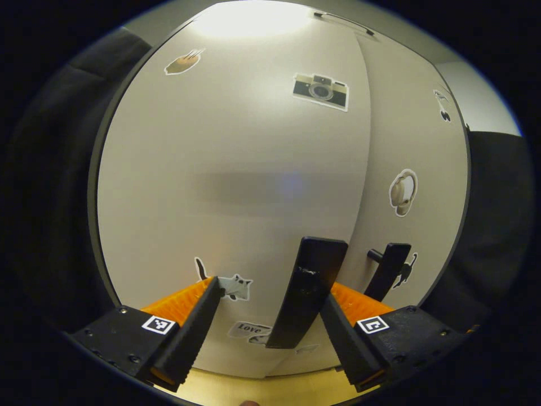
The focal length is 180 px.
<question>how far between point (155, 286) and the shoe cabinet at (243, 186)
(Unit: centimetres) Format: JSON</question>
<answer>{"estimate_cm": 14.9}</answer>
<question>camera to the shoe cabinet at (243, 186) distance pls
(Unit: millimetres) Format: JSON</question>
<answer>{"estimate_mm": 131}</answer>
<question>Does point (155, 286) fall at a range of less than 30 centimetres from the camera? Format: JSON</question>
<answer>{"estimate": true}</answer>
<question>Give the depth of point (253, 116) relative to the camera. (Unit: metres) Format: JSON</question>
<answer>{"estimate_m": 0.125}</answer>
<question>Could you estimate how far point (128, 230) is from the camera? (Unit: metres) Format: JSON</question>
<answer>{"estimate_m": 0.132}</answer>
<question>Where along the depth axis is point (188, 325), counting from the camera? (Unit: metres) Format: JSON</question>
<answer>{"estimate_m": 0.064}</answer>
